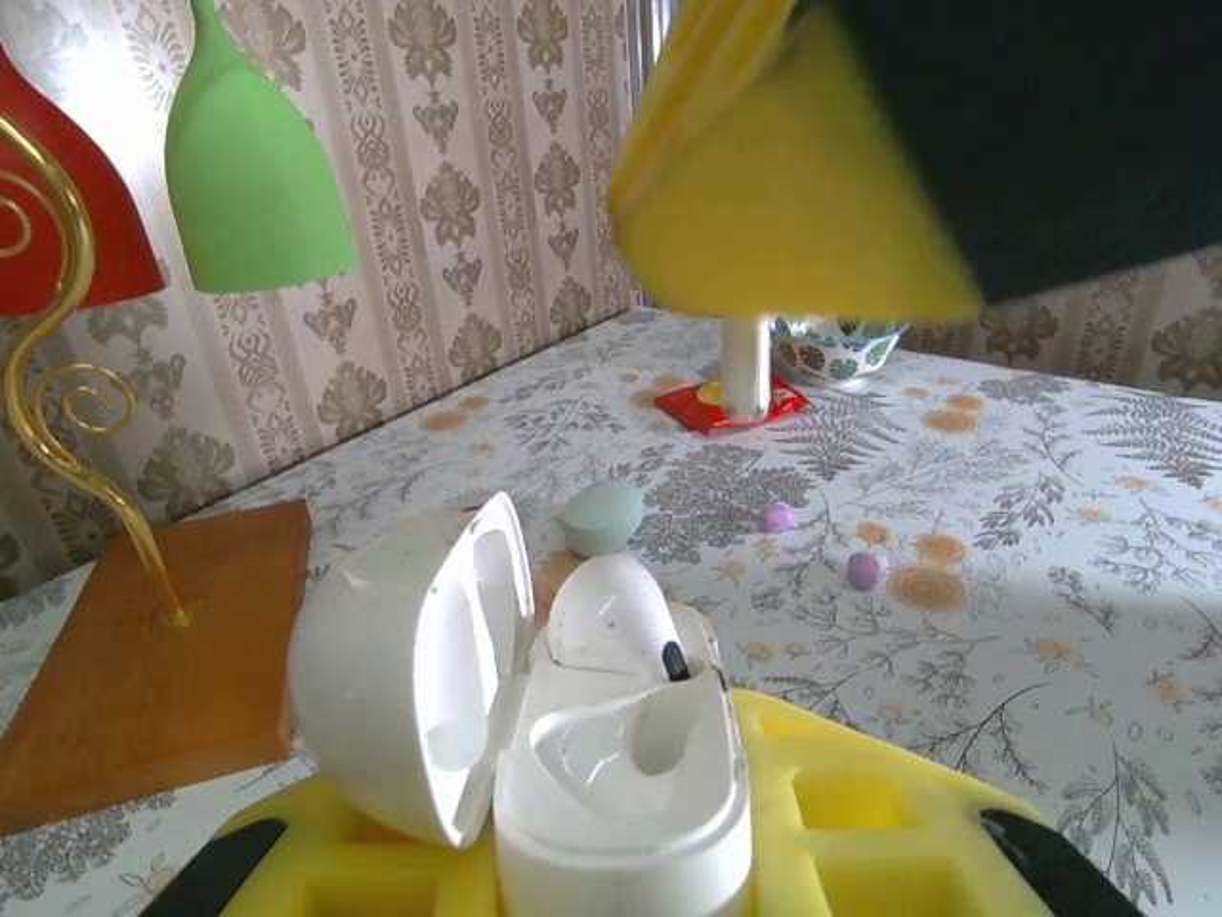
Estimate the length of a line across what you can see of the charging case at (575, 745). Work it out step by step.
Physical size ≈ 4.0 cm
Edges: (315, 586), (750, 852)
Size in pixels = √((750 − 315)² + (852 − 586)²) = 510 px
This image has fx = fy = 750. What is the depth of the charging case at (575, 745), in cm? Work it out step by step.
Distance from the camera = focal length × physical size ÷ size in pixels = 750 × 4.0 ÷ 510 = 5.9 cm
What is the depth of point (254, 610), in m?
0.398
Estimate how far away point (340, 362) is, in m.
0.612
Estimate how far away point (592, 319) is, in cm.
85.3
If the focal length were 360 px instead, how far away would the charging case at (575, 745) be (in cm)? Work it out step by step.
Distance from the camera = focal length × physical size ÷ size in pixels = 360 × 4.0 ÷ 510 = 2.8 cm
